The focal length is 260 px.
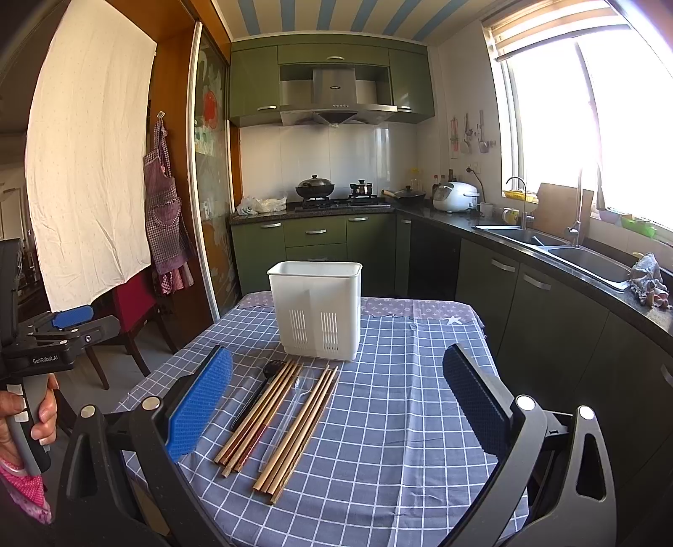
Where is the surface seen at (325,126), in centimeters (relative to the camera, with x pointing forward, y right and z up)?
(213.7, -8.3, 141.3)

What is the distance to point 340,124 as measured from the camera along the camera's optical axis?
2.150 m

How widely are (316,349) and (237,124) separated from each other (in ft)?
7.384

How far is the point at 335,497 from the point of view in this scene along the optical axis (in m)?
0.201

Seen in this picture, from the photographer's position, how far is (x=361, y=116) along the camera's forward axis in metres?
1.939

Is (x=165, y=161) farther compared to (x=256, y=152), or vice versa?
(x=256, y=152)

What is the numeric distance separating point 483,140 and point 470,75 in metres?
0.577

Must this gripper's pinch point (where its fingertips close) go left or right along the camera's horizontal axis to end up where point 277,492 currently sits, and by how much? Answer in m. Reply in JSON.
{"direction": "left", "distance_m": 0.063}

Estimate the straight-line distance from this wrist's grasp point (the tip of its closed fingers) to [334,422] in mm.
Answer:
236

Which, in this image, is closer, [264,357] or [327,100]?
[264,357]

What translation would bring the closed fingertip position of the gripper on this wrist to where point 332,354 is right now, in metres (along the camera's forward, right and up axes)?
(0.300, -0.004, -0.094)

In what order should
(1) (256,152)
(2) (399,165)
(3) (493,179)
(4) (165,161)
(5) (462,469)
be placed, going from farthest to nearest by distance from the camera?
(2) (399,165), (1) (256,152), (3) (493,179), (4) (165,161), (5) (462,469)

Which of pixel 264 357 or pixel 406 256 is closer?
pixel 264 357

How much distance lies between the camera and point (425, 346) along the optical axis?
1.480ft

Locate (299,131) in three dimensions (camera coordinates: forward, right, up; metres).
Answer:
(2.123, -0.329, 1.354)

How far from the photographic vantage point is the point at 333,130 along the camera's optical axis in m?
2.159

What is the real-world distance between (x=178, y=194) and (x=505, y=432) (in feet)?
5.036

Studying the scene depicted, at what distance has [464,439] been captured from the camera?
0.250m

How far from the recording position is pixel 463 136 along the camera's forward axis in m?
1.651

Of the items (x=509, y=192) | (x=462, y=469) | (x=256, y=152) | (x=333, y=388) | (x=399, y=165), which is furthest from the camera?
(x=399, y=165)

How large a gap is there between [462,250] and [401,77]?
171.0 cm

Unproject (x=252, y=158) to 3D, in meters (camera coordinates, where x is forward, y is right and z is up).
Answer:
(2.143, -0.766, 1.103)

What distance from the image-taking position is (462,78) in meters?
1.409

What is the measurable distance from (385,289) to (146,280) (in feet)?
6.024

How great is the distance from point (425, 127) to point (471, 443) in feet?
8.381

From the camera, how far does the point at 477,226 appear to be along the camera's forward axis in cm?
112.9

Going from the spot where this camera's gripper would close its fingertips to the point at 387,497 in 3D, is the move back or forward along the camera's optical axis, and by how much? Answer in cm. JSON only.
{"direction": "forward", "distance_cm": 6.6}
